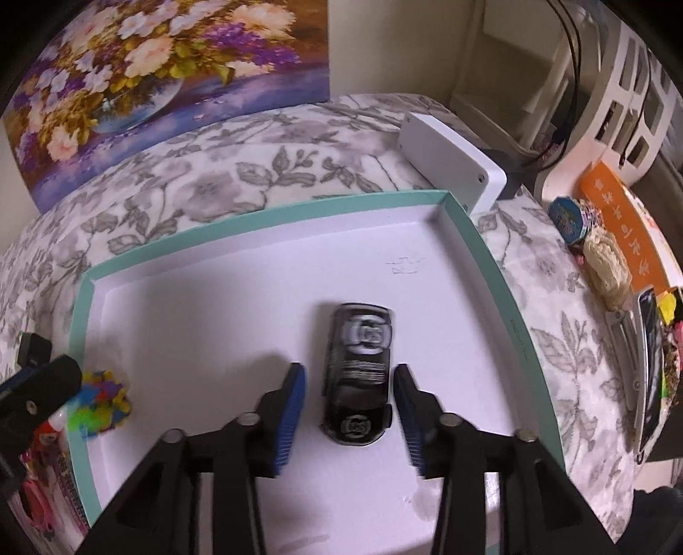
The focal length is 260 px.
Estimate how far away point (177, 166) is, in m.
0.22
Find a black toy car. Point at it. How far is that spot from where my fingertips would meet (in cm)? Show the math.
Where the fingertips would meet: at (348, 372), depth ≈ 12.9 cm
Black toy car: at (359, 376), depth ≈ 11.1 cm
Forward = object depth − fingertip depth = 11.1 − 12.9 = -1.8 cm
Right of the fingertips ≈ 0.5 cm
Down from the fingertips ≈ -0.4 cm
Straight-line distance = √(forward² + right² + down²) = √((-1.8)² + 0.5² + (-0.4)²) = 1.9 cm
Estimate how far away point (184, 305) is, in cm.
15.0
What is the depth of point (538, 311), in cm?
16.4
